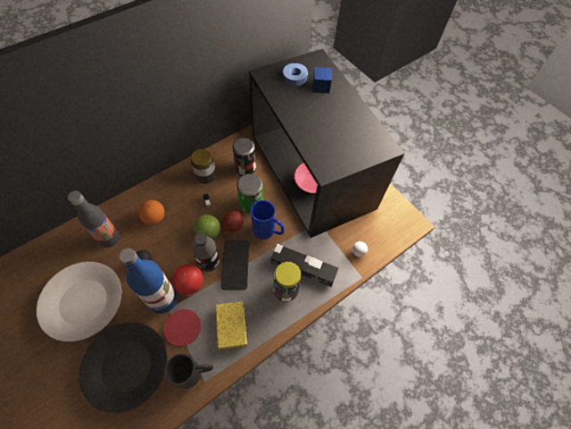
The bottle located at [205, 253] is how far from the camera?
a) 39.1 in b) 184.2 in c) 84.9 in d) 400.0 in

a

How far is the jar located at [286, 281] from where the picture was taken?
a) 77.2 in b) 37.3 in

b

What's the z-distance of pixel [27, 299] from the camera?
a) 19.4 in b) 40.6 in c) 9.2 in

b

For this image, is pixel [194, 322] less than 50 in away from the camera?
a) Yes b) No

a

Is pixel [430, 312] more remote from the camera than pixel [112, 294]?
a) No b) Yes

b

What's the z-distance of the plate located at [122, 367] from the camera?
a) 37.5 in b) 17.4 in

a

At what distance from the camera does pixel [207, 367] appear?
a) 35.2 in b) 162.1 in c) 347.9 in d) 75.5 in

a

